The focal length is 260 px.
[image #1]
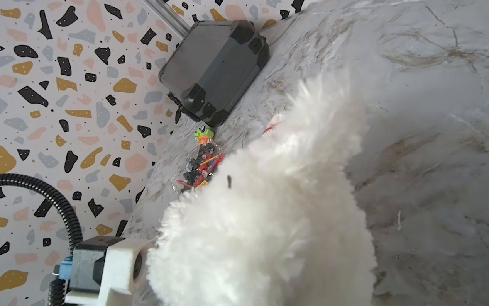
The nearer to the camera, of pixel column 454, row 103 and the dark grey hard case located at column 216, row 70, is pixel column 454, row 103.
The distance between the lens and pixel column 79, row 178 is 67.5 centimetres.
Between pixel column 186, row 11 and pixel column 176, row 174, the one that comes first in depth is pixel column 176, row 174.
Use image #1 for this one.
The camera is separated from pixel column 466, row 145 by 24.9 centimetres.
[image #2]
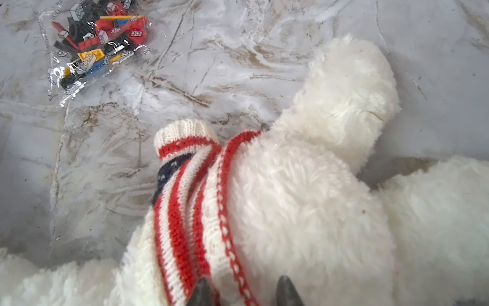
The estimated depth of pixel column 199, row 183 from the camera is 12.9 centimetres.
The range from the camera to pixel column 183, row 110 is 25.1 centimetres.
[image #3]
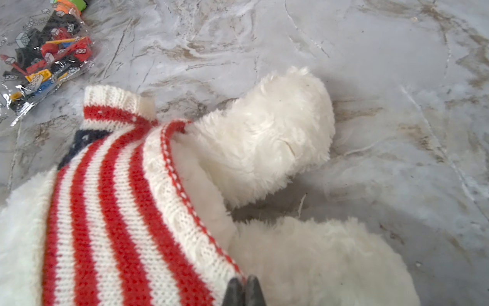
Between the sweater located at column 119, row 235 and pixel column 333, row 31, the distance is 23.3 centimetres.
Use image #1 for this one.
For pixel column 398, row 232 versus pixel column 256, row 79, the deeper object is pixel column 256, row 79.
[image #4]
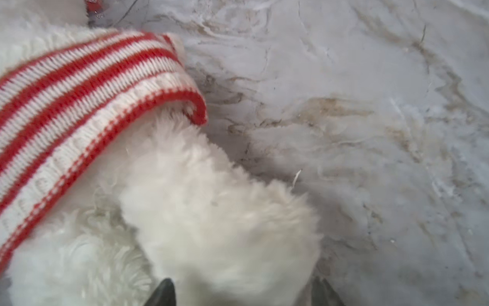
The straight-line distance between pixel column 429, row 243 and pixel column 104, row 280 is 19.5 centimetres.
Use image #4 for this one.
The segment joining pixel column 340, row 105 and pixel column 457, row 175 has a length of 9.9 centimetres.
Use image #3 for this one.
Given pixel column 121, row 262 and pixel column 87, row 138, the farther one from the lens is pixel column 87, row 138.
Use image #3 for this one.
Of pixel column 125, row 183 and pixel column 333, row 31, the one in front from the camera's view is pixel column 125, row 183.
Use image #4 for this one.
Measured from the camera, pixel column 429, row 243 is 17.6 centimetres away.
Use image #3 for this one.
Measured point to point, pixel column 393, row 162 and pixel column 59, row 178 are 19.8 centimetres apart.
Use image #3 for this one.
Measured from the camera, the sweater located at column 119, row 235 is 10.0 centimetres away.
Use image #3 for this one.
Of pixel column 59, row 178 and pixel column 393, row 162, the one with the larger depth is pixel column 393, row 162.
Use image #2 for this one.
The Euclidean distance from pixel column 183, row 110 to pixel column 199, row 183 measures 13.8 centimetres.
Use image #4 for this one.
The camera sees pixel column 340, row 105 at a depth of 23.3 centimetres.
